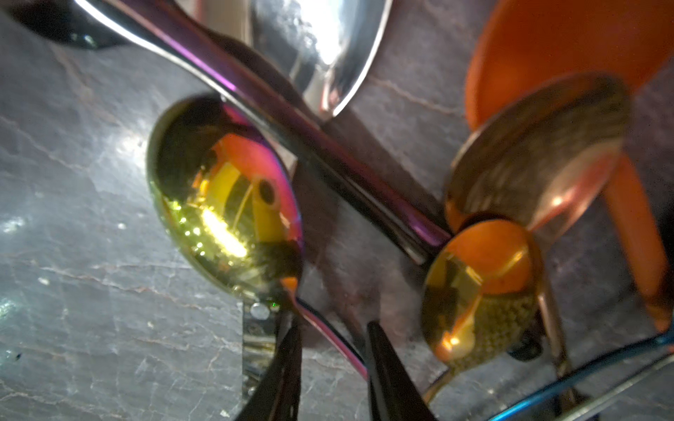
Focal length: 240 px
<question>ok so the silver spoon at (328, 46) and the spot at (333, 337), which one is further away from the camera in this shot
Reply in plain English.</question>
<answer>Between the silver spoon at (328, 46) and the spot at (333, 337), the one lying at greater depth is the spot at (333, 337).</answer>
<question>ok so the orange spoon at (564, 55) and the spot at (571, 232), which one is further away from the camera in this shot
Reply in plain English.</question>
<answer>Between the orange spoon at (564, 55) and the spot at (571, 232), the one lying at greater depth is the spot at (571, 232).</answer>
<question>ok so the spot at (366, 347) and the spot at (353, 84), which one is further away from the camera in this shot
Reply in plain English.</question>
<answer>Between the spot at (366, 347) and the spot at (353, 84), the one lying at greater depth is the spot at (366, 347).</answer>
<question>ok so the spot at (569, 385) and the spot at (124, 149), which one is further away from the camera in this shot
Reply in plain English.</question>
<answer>Between the spot at (569, 385) and the spot at (124, 149), the one lying at greater depth is the spot at (569, 385).</answer>
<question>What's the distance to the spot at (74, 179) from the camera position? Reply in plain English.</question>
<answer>The depth of the spot at (74, 179) is 0.071 meters.</answer>
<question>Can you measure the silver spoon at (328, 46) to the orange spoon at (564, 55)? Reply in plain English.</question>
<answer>Taking depth into account, the silver spoon at (328, 46) and the orange spoon at (564, 55) are 0.055 meters apart.</answer>
